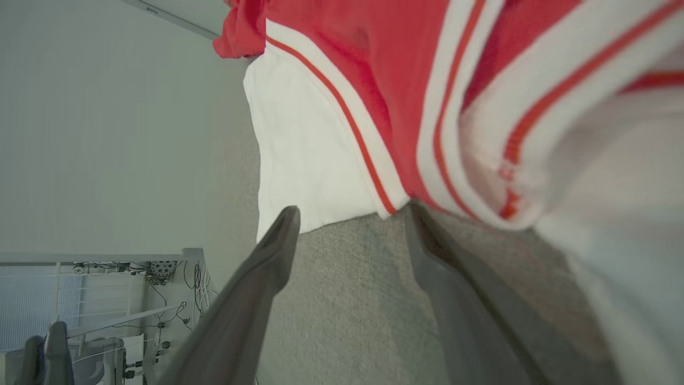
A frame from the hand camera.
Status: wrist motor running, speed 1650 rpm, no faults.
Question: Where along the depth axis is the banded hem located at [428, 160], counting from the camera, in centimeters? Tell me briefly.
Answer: Estimated at 7.3 cm.

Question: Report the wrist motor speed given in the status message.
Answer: 1650 rpm

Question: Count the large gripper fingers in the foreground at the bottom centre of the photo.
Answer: Two fingers.

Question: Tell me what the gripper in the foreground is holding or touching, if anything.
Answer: It isn't clearly gripping anything, but its open fingertips are right by the edge of the red and white fabric.

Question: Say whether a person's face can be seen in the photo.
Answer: No, there is no face in view.

